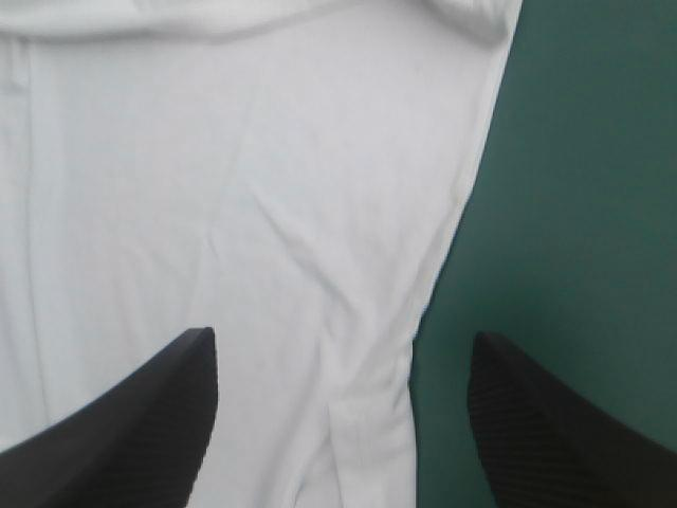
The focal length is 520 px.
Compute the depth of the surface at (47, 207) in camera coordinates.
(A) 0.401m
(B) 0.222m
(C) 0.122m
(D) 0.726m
(A)
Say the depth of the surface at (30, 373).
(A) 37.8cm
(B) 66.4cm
(A)
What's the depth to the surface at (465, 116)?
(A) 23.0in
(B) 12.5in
(B)
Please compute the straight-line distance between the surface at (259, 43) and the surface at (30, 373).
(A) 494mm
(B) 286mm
(B)
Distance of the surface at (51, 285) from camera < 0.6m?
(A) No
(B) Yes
(B)
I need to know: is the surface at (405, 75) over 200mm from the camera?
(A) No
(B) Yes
(B)
